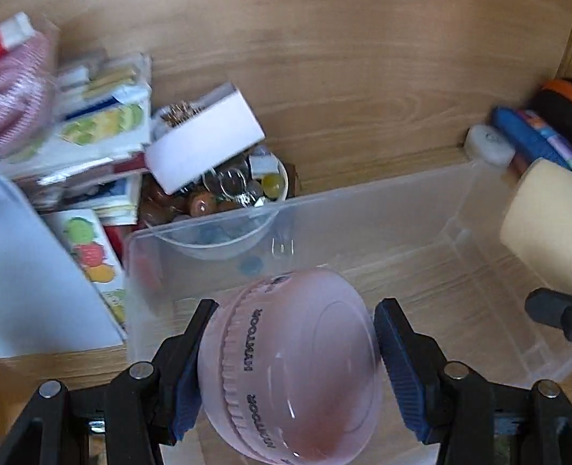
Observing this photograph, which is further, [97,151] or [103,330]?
[103,330]

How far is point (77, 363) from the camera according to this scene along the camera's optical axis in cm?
19.2

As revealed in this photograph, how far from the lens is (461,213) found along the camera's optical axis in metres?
0.253

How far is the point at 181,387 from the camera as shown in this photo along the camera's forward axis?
70 millimetres

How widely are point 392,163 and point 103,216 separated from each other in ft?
0.931

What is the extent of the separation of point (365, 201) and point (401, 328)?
123 mm

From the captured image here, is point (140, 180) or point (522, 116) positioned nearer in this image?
point (140, 180)

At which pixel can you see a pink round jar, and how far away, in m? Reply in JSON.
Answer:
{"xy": [295, 370], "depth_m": 0.068}

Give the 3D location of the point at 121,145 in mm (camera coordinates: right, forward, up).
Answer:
(-75, 132, 39)

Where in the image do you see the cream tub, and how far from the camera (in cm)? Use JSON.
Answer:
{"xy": [564, 224], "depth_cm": 10.3}

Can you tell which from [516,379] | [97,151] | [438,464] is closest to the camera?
[438,464]

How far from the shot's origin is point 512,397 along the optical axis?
6.1cm

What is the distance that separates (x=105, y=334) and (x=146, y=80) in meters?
0.165

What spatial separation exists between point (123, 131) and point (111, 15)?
10.7 cm

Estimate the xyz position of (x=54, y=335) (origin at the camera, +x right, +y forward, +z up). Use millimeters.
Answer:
(-163, 182, -73)

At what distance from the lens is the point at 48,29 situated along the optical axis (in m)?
0.126

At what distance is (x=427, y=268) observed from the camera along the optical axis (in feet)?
0.812

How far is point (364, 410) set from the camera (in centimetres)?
8.4

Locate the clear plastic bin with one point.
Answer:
[408, 208]

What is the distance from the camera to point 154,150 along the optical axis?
18.0cm
